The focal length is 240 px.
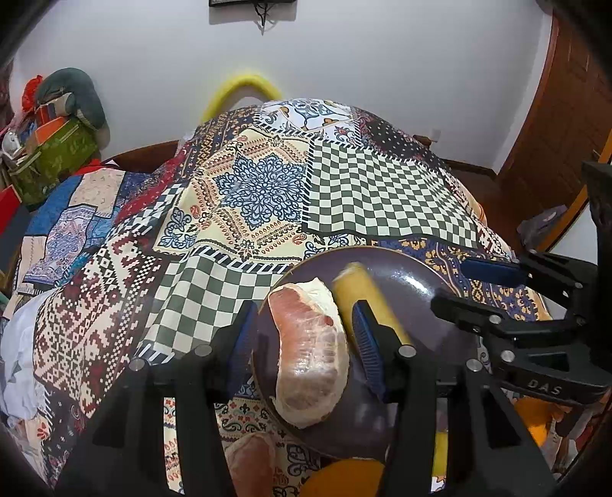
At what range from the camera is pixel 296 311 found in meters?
0.18

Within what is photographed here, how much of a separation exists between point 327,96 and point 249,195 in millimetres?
1130

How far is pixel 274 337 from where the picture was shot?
0.17 m

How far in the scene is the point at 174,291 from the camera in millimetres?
175

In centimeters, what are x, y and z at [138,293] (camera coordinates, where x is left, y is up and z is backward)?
(15.6, -4.3, -17.5)

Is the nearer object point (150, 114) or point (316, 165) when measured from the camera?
point (316, 165)

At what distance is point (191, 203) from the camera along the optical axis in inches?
9.96

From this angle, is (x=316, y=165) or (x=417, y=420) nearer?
(x=417, y=420)

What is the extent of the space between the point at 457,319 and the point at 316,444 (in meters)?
0.12

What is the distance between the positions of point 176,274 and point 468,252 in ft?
1.16

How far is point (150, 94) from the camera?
847mm

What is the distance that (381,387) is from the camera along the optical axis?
0.07 m

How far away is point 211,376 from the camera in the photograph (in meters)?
0.07

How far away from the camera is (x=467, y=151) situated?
4.859ft

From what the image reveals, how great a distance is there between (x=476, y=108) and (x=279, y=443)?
197.4cm

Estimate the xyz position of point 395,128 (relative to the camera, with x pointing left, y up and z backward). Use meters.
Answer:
(-0.199, 0.267, -0.456)
